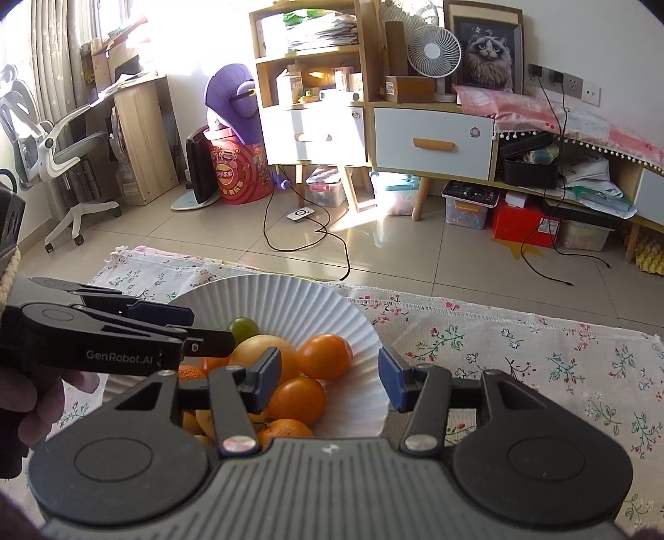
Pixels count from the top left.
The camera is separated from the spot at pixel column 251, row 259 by 95.9 cm.
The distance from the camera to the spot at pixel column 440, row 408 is 7.1 cm.
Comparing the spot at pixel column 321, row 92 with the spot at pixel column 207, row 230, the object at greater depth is the spot at pixel column 207, row 230.
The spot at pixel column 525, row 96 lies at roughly 70.3 cm from the camera.
